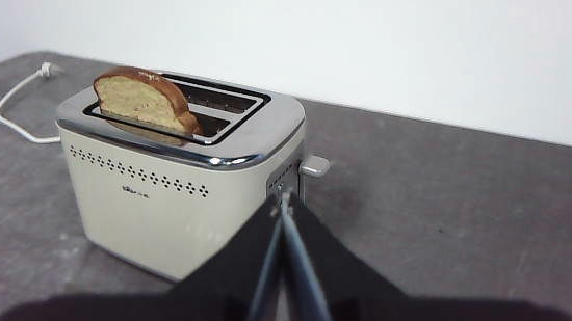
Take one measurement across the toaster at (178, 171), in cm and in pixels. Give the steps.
Physical size ≈ 25.6 cm
Opposite edges: (76, 198), (304, 138)
Size in the image = sqrt((304 - 76)^2 + (198 - 138)^2) = 236 px
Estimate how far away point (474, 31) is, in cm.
73.4
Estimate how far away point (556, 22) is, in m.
0.68
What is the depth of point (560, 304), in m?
0.47
